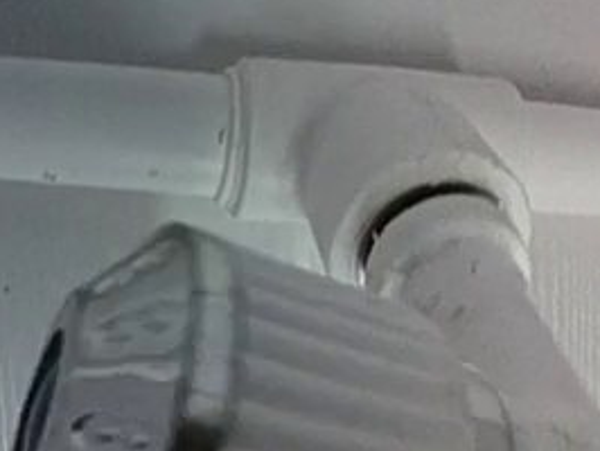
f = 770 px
The scene depth at the surface at (206, 183) is 0.15 metres.
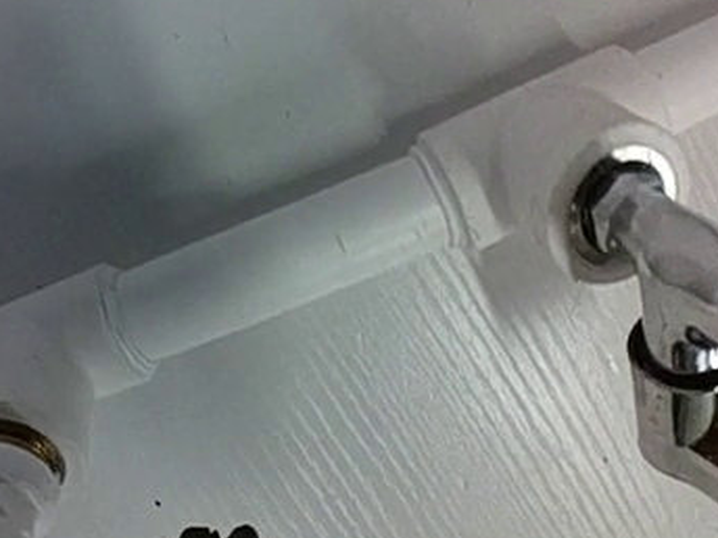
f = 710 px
The scene depth at the surface at (355, 9) is 0.19 metres.
